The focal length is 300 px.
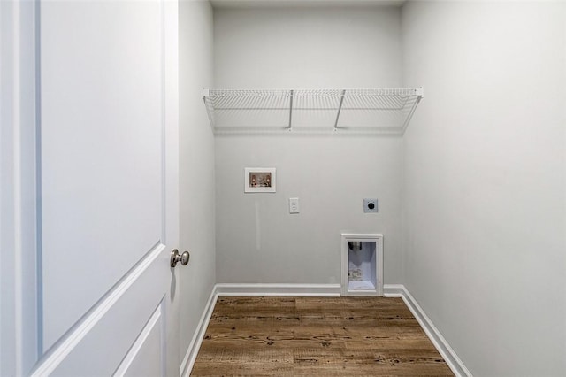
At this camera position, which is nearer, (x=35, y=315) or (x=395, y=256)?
(x=35, y=315)

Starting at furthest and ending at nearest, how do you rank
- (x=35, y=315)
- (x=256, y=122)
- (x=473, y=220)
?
(x=256, y=122)
(x=473, y=220)
(x=35, y=315)

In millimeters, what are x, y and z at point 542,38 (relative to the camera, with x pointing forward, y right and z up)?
(1118, 975, 563)

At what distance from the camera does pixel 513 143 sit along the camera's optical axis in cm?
126

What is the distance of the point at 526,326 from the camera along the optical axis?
1195mm

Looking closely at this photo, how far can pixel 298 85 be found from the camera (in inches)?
96.3

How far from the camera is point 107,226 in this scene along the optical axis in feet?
2.01

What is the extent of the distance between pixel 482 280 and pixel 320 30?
2.10 metres

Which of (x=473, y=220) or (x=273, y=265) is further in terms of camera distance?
(x=273, y=265)

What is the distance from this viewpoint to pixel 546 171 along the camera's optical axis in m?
1.10

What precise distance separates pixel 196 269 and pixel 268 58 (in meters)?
1.72

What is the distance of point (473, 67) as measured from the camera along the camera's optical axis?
5.00 feet

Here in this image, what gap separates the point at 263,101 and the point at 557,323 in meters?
2.16

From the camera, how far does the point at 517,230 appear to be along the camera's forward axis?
1.24m

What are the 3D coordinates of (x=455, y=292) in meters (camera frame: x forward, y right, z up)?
(1.71, 0.99, -0.60)

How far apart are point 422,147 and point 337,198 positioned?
2.51 feet

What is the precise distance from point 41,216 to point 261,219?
83.2 inches

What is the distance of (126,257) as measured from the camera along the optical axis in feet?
2.30

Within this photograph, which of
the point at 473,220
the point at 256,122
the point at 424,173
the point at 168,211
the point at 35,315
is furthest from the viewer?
the point at 256,122

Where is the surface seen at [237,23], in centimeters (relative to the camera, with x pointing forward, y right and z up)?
(242, -37, 134)

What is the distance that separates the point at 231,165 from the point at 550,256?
6.69ft

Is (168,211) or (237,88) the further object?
(237,88)

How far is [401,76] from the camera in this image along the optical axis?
2.45 meters
